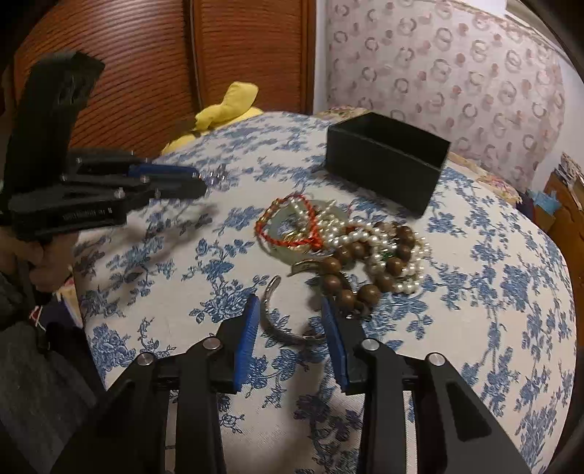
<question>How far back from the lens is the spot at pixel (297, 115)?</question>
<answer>0.421 meters, roughly.</answer>
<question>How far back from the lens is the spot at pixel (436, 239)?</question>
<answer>0.185 meters, roughly.</answer>
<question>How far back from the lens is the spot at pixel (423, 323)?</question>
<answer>0.132 meters, roughly.</answer>
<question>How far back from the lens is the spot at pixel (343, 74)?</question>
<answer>1.676 meters, roughly.</answer>
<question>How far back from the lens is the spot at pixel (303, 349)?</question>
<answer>0.128 meters, roughly.</answer>
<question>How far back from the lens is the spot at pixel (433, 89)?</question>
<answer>1.260 meters, roughly.</answer>
